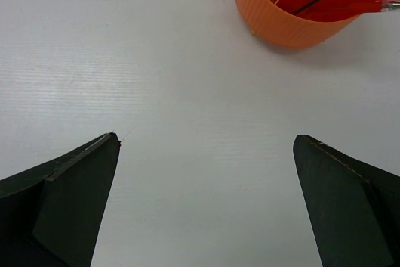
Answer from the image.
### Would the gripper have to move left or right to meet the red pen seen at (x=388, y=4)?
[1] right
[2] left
[1]

